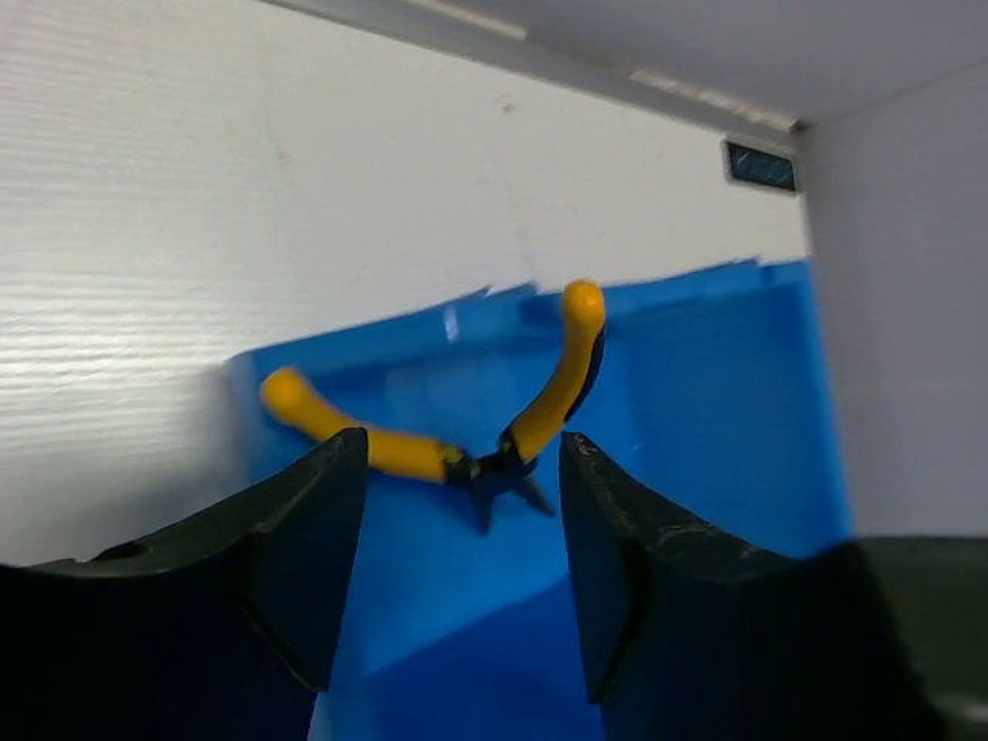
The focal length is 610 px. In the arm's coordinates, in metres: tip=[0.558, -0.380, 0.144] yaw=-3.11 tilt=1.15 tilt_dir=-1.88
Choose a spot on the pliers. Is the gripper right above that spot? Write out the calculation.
Pliers: at (399, 454)
Going straight down, the gripper lands at: (299, 453)
Offset right in the picture ≈ 0.017 m
Offset up in the picture ≈ -0.002 m
Picture right, in the arm's axes = (cos(yaw), sin(yaw)) = (cos(-3.11), sin(-3.11)) = (-1.000, -0.032)
Picture up, in the arm's axes = (-sin(yaw), cos(yaw)) = (0.032, -1.000)
Move = offset right · picture right + offset up · picture up = 0.017 · (-1.000, -0.032) + (-0.002) · (0.032, -1.000) = (-0.017, 0.001) m
Target = tip + move = (0.558, -0.380) + (-0.017, 0.001) = (0.541, -0.379) m
Distance to move = √((-0.017)² + 0.001²) = 0.017 m
Lined up (within 0.02 m)? 0.017 < 0.02, so yes
